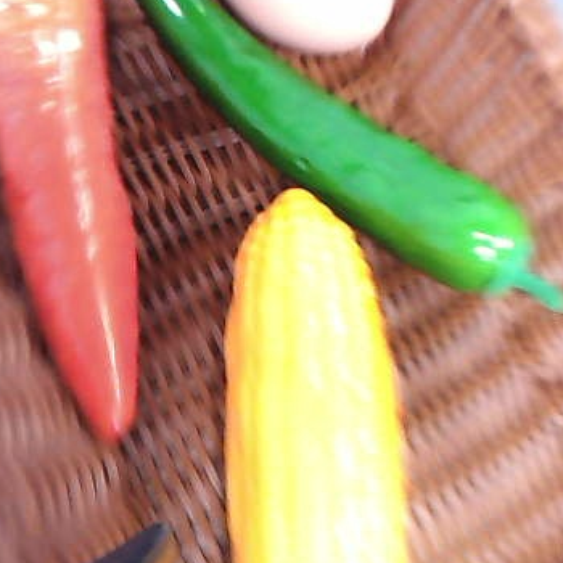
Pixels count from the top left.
[request] Someone who gets it right says the carrot near (63, 203) is on which side of the gripper in the camera view, right or left?
[reply] left
[request] Is the carrot near (63, 203) farther from the right or left edge of the photo?
[reply] right
[request] Cropping in from just one edge, from which edge, bottom or top, would the green pepper near (346, 156) survive longer than the corn near (314, 478)?
[reply] bottom
